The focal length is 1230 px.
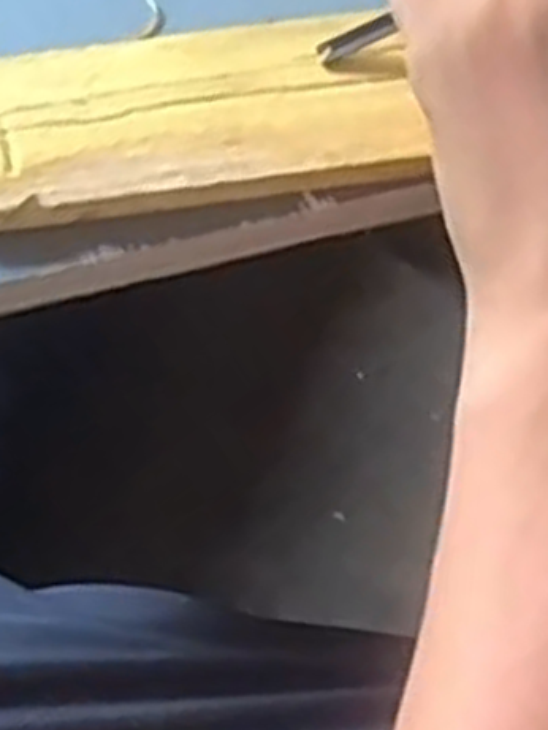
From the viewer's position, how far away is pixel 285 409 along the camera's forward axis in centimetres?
52.7

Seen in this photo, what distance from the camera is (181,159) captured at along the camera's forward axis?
11.28 inches

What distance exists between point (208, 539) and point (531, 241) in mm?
296

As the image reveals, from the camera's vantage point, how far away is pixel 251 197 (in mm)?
289

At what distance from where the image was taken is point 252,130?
0.29m

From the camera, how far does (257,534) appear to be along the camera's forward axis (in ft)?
1.71

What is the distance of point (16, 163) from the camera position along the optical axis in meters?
0.29

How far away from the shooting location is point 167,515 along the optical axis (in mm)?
516

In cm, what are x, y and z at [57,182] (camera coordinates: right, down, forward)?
(-5.0, -4.2, 28.7)

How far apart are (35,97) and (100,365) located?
0.23 metres

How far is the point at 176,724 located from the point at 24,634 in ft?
0.20

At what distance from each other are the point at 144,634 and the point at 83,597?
3.3 cm

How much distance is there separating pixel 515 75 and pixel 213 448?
11.96 inches

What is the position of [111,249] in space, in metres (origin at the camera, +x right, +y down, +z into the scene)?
(-0.038, -0.028, 0.295)

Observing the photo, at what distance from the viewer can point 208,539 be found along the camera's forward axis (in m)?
0.52

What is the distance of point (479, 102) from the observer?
0.826 ft

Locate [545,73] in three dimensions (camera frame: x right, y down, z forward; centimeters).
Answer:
(5.4, -5.8, 24.1)
